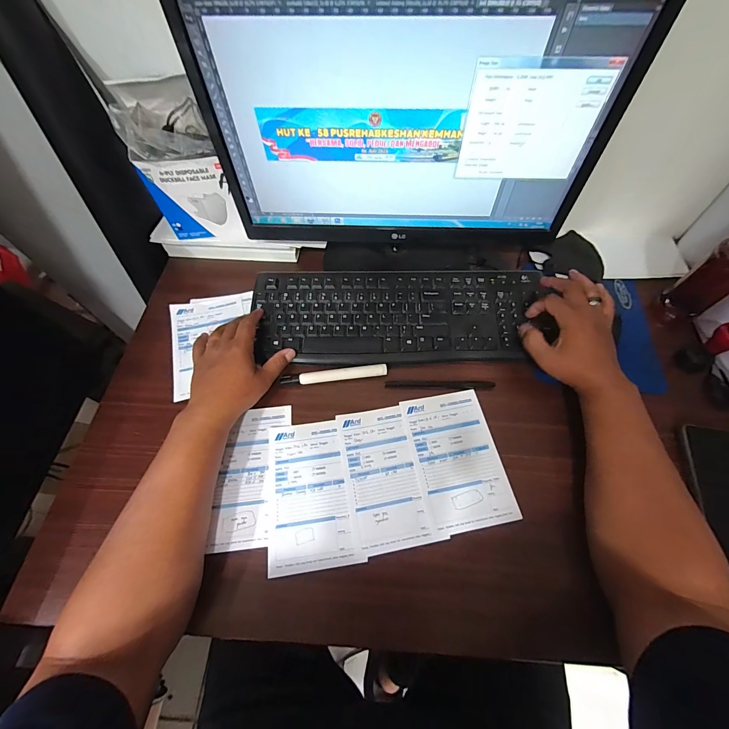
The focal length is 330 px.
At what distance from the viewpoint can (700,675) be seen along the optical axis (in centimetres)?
21.7

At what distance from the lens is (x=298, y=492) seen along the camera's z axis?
0.383 metres

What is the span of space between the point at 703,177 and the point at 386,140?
48.5 cm

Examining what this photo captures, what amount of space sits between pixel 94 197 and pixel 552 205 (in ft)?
2.108

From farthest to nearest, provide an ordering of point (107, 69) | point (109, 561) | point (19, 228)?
point (19, 228)
point (107, 69)
point (109, 561)

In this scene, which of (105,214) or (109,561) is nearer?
(109,561)

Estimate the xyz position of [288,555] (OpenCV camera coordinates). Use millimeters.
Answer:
(-82, 208, 350)

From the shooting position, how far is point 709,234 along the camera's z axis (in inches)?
19.43

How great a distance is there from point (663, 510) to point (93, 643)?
1.638ft

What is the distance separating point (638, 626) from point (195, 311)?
2.090 ft

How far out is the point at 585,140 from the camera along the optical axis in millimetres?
358

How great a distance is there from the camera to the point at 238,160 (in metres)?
0.398

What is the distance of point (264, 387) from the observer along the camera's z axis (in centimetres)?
41.0

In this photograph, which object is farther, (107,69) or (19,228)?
(19,228)

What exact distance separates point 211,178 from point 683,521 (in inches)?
25.54

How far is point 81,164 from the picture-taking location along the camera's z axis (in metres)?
0.455

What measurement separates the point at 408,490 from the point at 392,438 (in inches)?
2.56

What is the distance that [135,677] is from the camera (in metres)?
0.263

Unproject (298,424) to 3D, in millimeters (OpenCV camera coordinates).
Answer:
(-85, 80, 423)

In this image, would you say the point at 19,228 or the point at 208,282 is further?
the point at 19,228

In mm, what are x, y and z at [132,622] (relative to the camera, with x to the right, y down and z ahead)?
(-195, 218, 272)

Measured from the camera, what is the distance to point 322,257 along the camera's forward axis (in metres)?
0.550

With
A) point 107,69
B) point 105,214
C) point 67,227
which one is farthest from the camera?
point 67,227
